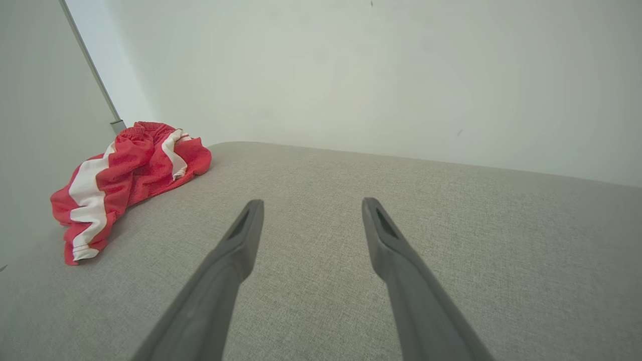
line length pixel (184, 236) to pixel (71, 106) (inches): 38.4
farther of pixel (534, 263) and pixel (399, 180): pixel (399, 180)
measured depth of pixel (71, 106) (inches): 32.6
pixel (562, 61) depth value (inches): 14.7
